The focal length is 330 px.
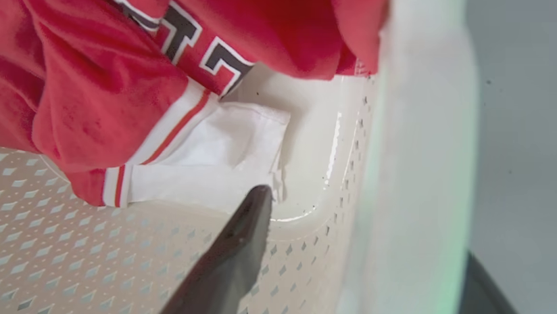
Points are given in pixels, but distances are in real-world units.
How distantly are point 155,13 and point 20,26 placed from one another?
0.068 meters

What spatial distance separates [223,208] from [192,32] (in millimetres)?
130

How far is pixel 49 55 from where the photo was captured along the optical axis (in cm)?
17.2

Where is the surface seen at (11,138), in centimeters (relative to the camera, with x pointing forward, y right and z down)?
(24.3, -17.4, -1.2)

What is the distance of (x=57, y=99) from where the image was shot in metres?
0.186

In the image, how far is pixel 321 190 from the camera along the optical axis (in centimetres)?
23.0

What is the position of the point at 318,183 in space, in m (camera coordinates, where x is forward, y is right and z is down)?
(0.231, 0.027, 0.018)

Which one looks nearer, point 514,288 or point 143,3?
point 143,3

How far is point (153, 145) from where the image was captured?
21.1 cm

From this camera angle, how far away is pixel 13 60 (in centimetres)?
18.9

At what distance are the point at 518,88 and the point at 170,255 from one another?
0.801 feet

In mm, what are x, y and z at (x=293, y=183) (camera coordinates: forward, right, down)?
(237, 11, 19)

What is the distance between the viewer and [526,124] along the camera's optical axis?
18.4cm

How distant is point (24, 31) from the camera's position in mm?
176

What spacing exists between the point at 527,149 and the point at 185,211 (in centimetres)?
23.9

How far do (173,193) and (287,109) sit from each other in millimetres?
108

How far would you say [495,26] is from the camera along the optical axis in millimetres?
175

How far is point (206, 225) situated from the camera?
0.250 meters

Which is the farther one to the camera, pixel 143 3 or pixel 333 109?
pixel 333 109

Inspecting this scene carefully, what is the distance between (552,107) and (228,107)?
19.7 centimetres
